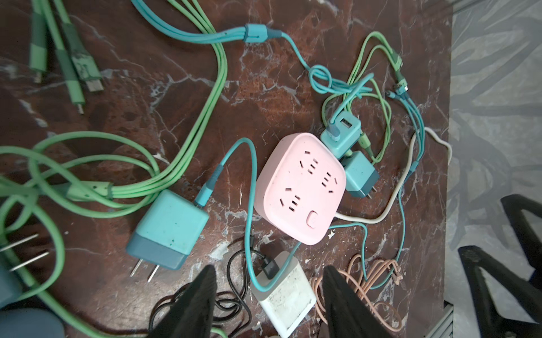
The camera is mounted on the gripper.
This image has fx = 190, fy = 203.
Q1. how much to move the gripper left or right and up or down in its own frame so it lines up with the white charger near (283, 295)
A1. The alignment correction needed for the white charger near (283, 295) in the tool frame is 1.5 centimetres right and 10.5 centimetres down.

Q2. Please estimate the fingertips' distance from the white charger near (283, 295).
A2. The fingertips are 12.0 centimetres from the white charger near (283, 295).

